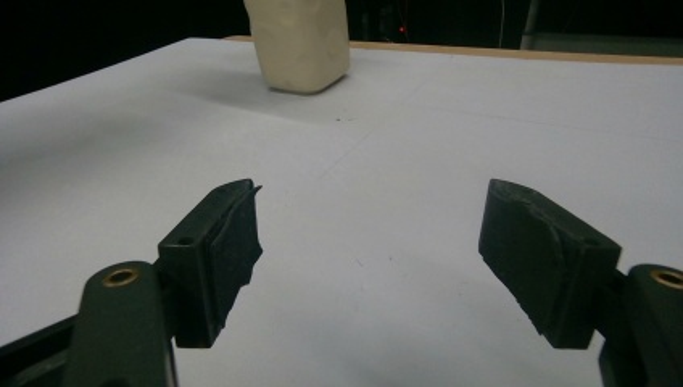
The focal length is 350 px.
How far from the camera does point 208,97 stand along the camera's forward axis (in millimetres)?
395

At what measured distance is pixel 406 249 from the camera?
18.4 centimetres

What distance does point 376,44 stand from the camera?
538 mm

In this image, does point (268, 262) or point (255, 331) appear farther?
point (268, 262)

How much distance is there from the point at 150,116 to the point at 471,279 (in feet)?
1.16

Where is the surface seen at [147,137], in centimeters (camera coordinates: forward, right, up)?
(32.8, -18.1, 5.3)

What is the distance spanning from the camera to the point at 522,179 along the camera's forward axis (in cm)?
21.9

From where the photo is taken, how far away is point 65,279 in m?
0.19

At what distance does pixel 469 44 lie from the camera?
1.55 m

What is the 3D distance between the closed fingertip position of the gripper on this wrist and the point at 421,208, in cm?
10.3

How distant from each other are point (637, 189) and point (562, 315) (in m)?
0.18

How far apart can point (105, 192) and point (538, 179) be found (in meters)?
0.30

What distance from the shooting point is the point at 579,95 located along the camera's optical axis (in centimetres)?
29.6

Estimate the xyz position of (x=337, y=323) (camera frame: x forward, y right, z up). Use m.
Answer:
(0.155, -0.001, -0.057)

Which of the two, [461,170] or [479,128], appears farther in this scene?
[479,128]

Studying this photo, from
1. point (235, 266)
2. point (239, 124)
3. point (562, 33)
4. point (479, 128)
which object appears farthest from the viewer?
point (562, 33)

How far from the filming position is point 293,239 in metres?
0.20

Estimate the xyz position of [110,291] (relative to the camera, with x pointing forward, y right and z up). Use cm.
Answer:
(6.3, -4.2, -1.7)

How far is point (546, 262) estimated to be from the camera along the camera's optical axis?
0.08 m

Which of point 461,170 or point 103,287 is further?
point 461,170

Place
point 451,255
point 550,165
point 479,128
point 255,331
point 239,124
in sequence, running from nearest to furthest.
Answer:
1. point 255,331
2. point 451,255
3. point 550,165
4. point 479,128
5. point 239,124

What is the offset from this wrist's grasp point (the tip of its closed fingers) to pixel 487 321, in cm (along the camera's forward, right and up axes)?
(3.6, 5.4, -4.6)

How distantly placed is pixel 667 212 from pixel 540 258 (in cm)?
16.5

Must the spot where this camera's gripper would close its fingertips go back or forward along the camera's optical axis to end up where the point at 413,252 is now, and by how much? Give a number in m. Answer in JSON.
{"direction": "forward", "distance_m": 0.070}

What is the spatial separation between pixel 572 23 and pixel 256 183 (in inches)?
62.52

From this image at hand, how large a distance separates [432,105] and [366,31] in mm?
1609

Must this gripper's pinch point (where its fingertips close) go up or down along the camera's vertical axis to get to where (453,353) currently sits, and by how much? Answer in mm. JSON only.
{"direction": "down", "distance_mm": 55}
